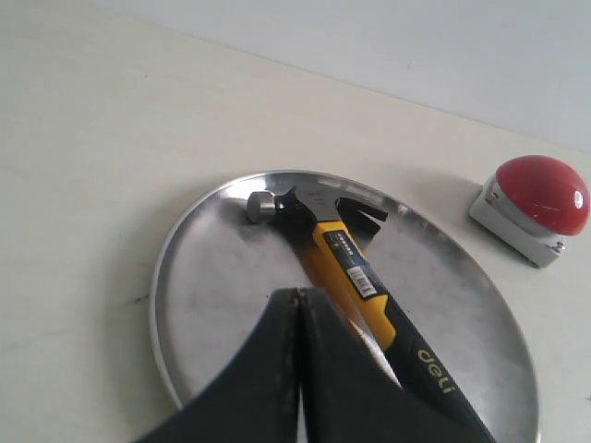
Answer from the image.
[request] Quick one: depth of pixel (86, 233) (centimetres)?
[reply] 28.8 centimetres
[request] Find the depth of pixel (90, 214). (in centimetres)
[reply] 29.9 centimetres
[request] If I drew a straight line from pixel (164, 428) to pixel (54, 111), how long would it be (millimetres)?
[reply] 357 millimetres
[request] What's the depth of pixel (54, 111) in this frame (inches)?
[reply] 14.1 inches
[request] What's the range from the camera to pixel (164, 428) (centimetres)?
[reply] 6.1 centimetres
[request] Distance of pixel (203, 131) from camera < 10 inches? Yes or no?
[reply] no
